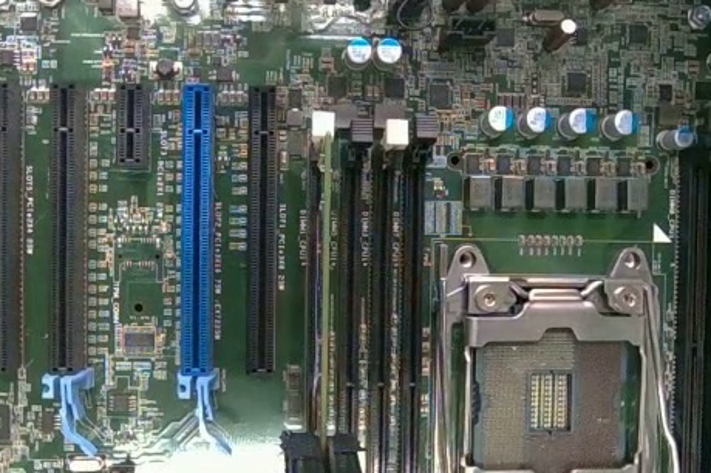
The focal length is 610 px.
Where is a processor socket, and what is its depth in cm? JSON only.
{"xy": [551, 411], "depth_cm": 20.0}
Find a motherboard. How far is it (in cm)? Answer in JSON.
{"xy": [186, 217], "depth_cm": 19.0}
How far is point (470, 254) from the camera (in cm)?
20.0
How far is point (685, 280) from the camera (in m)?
0.203
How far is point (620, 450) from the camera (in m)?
0.201
